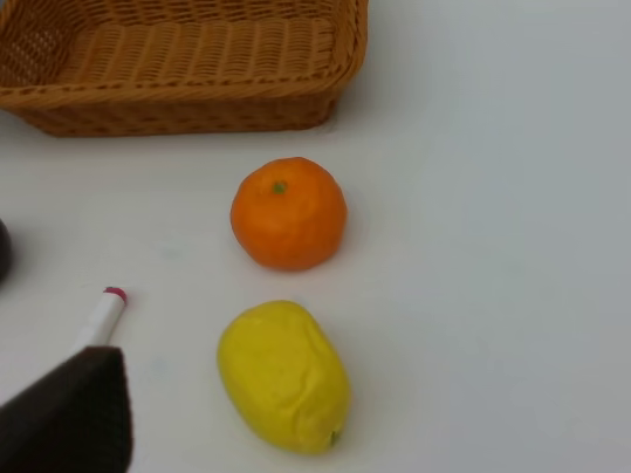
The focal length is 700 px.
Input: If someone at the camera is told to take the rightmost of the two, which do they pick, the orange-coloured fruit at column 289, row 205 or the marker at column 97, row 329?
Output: The orange-coloured fruit.
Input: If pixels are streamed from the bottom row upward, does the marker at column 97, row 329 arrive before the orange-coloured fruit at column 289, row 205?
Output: Yes.
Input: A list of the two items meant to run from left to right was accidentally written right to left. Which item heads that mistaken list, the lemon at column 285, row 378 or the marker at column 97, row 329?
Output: The lemon.
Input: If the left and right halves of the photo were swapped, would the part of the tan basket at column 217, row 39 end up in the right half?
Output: Yes.
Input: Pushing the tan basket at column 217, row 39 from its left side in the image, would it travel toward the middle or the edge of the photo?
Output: The middle.
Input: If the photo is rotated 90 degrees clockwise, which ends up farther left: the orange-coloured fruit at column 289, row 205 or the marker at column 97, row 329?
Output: The marker.
